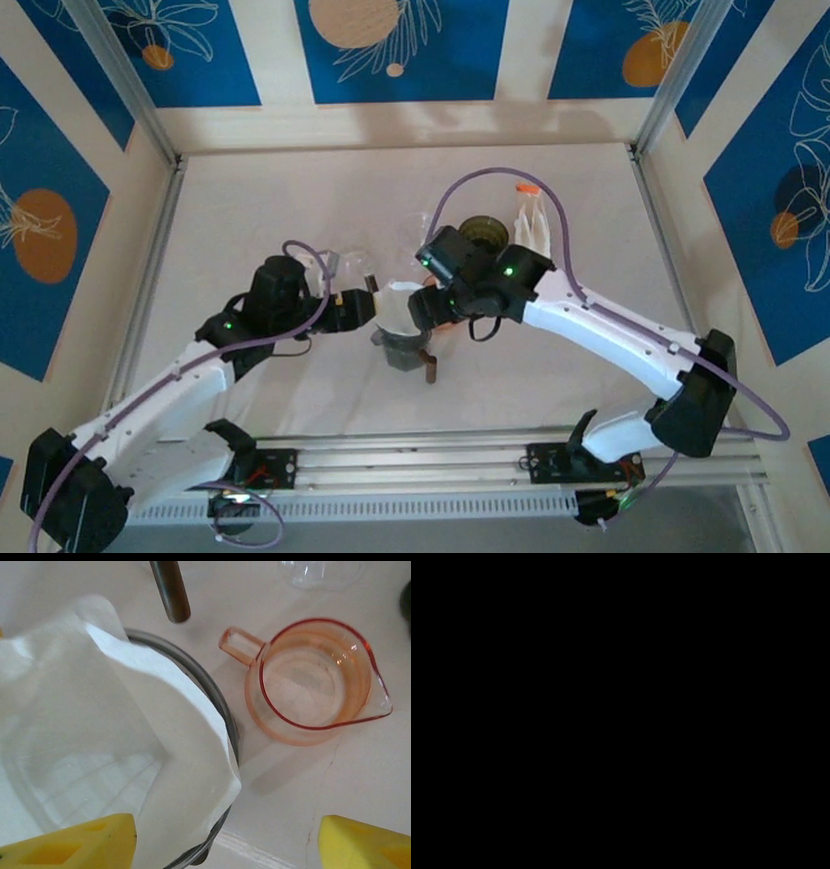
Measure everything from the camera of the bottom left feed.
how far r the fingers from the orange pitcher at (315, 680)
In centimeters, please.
roughly 20.7 cm

